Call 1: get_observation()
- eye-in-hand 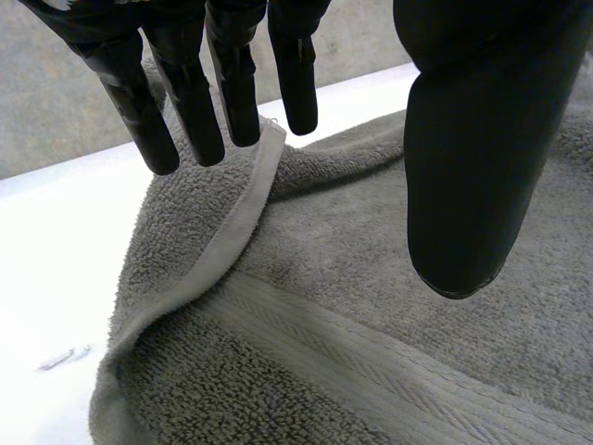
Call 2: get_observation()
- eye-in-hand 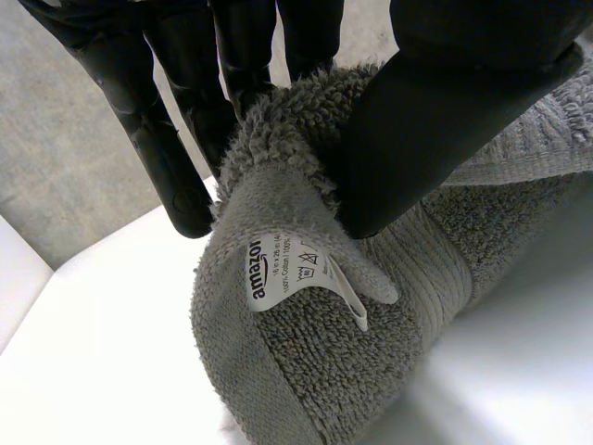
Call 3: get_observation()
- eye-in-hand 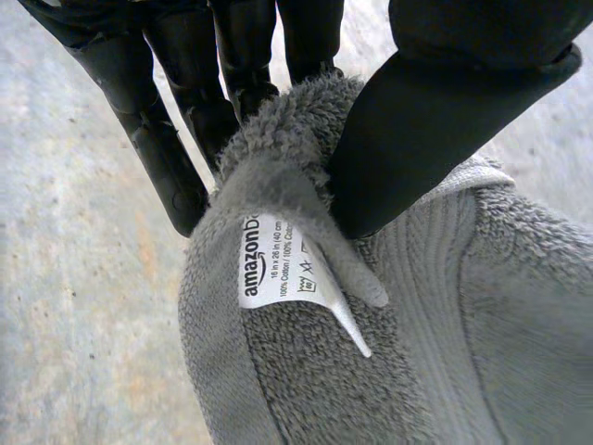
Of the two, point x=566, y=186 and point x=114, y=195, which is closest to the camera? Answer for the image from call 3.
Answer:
Pretty sure it's point x=114, y=195.
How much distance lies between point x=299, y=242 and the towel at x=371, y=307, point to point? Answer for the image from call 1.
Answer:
Estimated: 7.2 centimetres.
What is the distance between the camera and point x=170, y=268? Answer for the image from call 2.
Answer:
The depth is 40.2 centimetres.
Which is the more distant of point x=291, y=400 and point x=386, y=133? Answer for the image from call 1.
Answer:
I'd go with point x=386, y=133.
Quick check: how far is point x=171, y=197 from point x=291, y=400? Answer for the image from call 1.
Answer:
That's roughly 13.2 centimetres.
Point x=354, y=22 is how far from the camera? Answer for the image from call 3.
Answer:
It's roughly 76.7 centimetres from the lens.
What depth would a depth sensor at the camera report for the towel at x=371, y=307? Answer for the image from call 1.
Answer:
Roughly 16.7 centimetres.
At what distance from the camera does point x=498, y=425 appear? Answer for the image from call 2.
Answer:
Around 12.2 centimetres.
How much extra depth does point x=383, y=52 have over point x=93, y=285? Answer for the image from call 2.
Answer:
Around 27.1 centimetres, I think.
